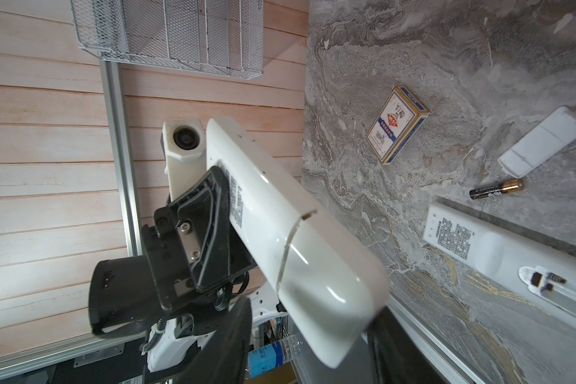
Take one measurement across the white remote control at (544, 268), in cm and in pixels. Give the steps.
Real size ~ 4.7 cm
Opposite edges: (526, 299), (555, 250)
Size in pixels = sqrt((555 - 526)**2 + (299 - 250)**2) = 57 px
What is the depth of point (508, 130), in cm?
21.6
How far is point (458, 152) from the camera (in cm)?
25.9
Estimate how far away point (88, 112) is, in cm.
47.9
